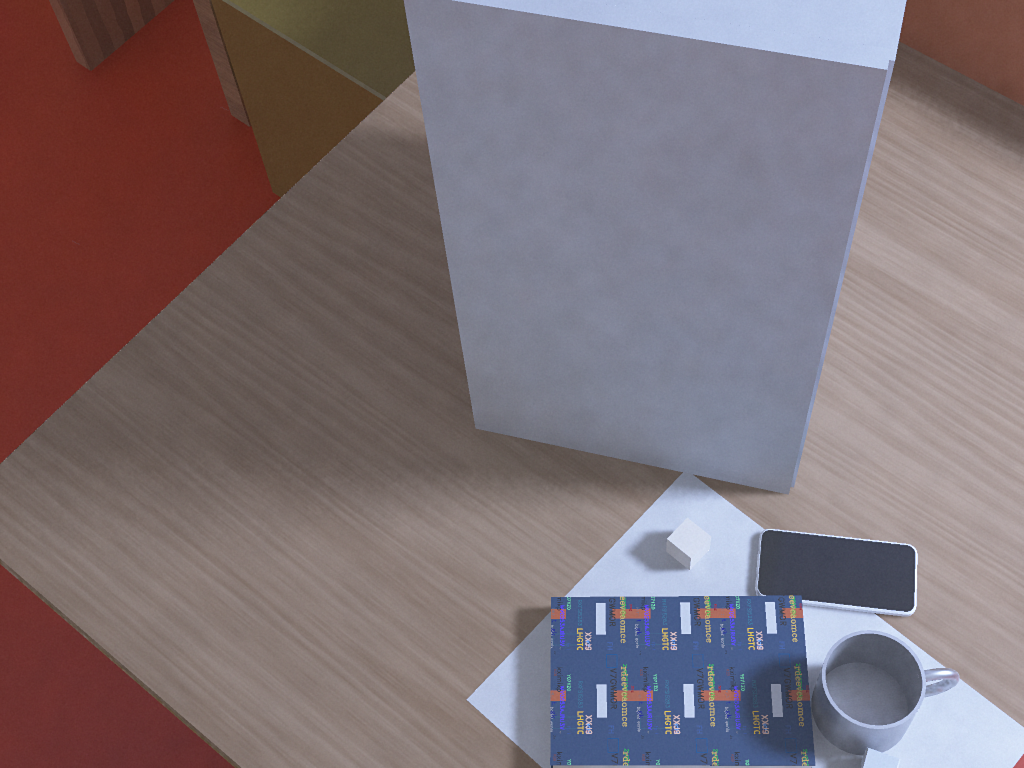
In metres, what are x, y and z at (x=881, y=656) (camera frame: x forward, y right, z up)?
(1.345, 0.326, -0.241)

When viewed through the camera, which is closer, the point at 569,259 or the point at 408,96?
the point at 569,259

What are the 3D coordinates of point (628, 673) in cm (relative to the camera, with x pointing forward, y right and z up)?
(135.7, 10.4, -25.8)

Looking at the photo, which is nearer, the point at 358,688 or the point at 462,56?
the point at 462,56

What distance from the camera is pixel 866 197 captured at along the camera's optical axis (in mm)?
1628

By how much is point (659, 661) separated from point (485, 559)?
197 mm

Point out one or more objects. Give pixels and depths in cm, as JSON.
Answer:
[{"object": "mug", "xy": [872, 691], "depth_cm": 135.7}, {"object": "cube", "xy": [688, 543], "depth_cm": 141.1}]

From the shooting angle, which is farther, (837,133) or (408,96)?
(408,96)

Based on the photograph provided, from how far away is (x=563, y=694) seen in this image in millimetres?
1351

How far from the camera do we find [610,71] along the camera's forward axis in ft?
3.296

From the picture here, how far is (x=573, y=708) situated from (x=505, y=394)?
0.298 metres

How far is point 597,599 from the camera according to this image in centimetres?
139.3

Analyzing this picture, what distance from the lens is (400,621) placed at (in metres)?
1.421

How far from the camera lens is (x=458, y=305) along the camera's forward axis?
1.318 m

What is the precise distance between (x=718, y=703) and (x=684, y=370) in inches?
11.64

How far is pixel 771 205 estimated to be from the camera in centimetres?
108.2

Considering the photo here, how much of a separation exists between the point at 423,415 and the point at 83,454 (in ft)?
1.128

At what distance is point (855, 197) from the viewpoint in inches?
41.34
